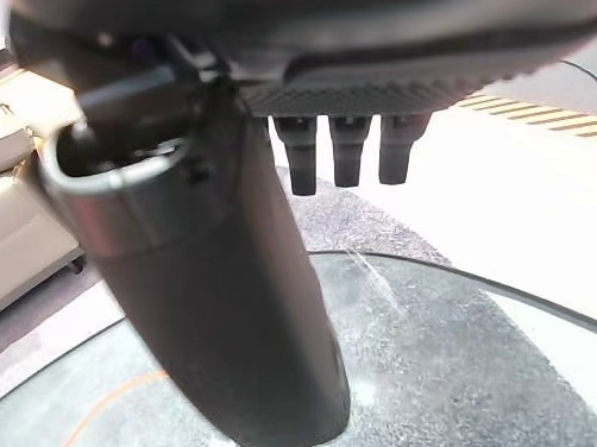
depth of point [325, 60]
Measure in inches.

approx. 2.4 in

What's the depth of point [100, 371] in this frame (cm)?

approx. 24.3 cm

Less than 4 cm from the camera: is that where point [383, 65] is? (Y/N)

N

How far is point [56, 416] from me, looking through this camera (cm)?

approx. 22.5 cm

